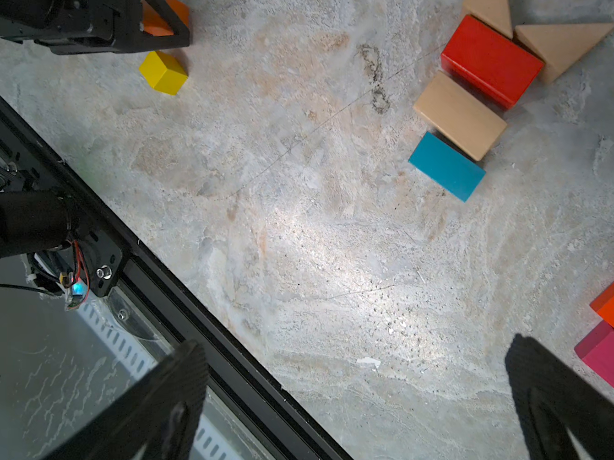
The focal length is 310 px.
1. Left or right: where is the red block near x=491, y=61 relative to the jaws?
right
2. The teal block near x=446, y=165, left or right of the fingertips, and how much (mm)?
right by 67 millimetres
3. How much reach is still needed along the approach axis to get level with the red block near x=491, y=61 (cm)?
16.3 centimetres
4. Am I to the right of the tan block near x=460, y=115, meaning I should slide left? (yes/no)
no
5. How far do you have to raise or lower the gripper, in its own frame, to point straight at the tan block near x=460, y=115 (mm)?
up by 43 millimetres
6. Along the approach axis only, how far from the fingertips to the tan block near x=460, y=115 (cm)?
15.4 centimetres
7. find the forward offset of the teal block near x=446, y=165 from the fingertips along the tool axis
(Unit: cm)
15.0 centimetres
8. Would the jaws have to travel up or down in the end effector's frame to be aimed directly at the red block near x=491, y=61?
up
